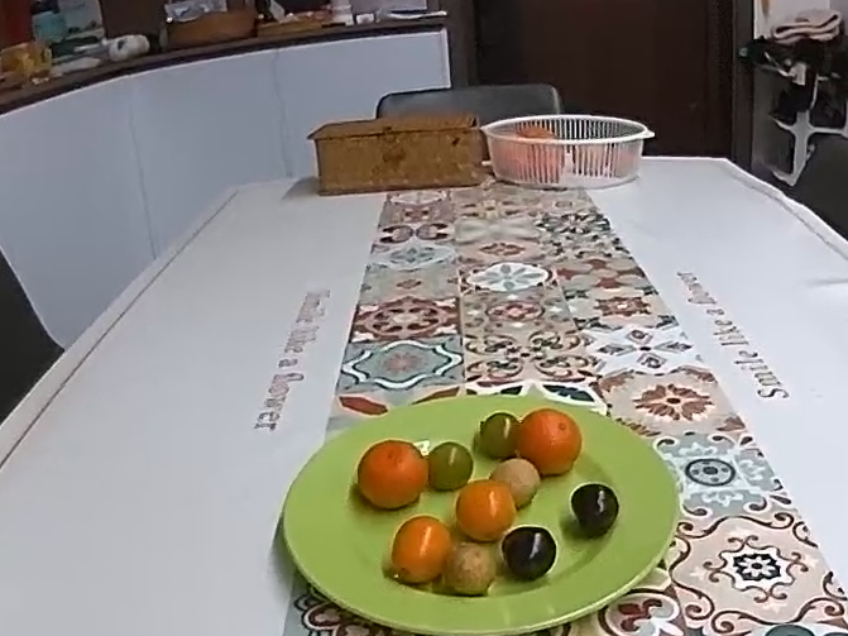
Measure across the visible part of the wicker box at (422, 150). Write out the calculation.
Actual span: about 25.1 cm
Endpoints: (317, 158), (481, 147)
Span in pixels = sqrt((481 - 317)^2 + (158 - 147)^2) = 164 px
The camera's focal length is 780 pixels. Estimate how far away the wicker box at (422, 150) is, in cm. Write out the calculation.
Distance from the camera = focal length * actual span / span in pixels = 780 * 25.1 / 164 = 119.4 cm
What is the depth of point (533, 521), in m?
0.431
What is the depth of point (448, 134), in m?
1.112
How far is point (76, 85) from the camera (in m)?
1.583
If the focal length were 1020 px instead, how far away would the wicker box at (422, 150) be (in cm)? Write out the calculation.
Distance from the camera = focal length * actual span / span in pixels = 1020 * 25.1 / 164 = 156.1 cm
